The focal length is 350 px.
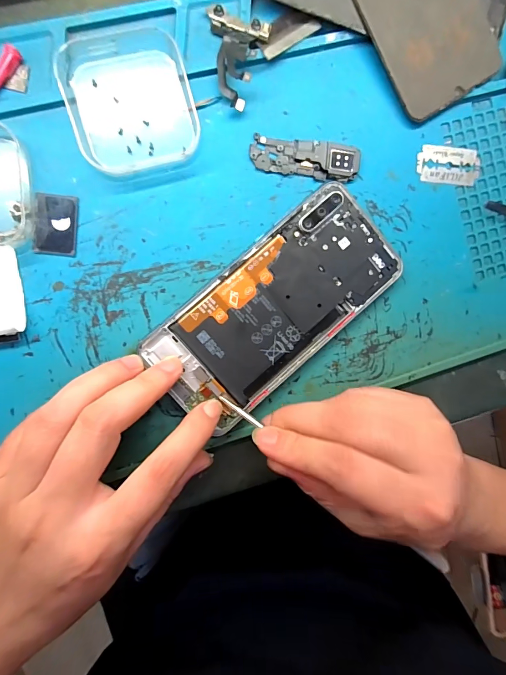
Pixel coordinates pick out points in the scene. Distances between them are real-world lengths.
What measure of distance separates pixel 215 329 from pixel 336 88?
161 millimetres

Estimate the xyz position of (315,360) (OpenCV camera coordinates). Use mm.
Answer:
(39, 14, 218)

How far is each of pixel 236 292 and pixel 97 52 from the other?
147 mm

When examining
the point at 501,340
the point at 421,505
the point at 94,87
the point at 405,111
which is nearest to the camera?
the point at 421,505

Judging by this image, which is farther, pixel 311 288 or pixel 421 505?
pixel 311 288

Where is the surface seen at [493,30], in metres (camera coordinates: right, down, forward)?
(0.144, -0.185, 0.202)

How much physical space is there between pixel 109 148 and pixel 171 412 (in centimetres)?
15.2

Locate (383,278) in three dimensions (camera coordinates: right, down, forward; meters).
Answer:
(0.079, -0.036, 0.210)

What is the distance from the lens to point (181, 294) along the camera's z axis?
0.20 metres

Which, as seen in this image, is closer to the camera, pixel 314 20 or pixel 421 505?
pixel 421 505

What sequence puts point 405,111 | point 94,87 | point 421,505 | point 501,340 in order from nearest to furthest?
1. point 421,505
2. point 94,87
3. point 405,111
4. point 501,340

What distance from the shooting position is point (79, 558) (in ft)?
0.50

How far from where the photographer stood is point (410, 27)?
0.19m

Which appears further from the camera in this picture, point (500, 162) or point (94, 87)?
point (500, 162)

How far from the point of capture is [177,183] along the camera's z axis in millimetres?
199

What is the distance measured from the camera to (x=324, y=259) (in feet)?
0.67

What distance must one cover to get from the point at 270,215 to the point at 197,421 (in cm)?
12.4

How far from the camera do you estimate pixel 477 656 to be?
242mm

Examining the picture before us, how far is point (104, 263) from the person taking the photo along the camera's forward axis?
0.650 ft

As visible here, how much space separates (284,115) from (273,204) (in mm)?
51

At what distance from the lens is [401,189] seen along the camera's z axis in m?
0.21

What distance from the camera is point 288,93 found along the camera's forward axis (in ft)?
0.66

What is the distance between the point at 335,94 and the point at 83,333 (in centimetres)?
20.4
